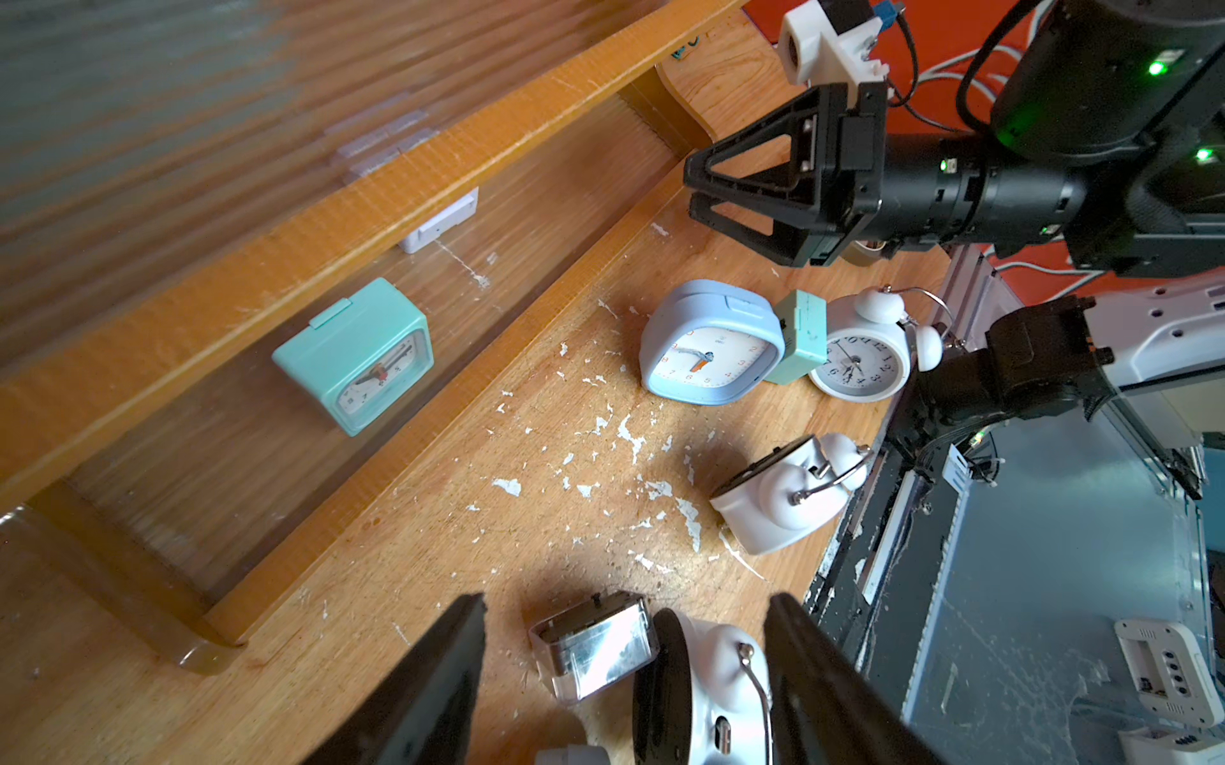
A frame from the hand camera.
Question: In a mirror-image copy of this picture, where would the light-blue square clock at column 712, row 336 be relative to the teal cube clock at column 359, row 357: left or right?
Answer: left

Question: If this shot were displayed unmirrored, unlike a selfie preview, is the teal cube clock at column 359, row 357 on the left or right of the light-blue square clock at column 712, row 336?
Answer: left

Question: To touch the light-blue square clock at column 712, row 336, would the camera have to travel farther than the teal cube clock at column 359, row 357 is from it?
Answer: yes

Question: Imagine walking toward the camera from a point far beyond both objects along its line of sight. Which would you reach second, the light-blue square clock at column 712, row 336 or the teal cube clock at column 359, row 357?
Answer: the teal cube clock

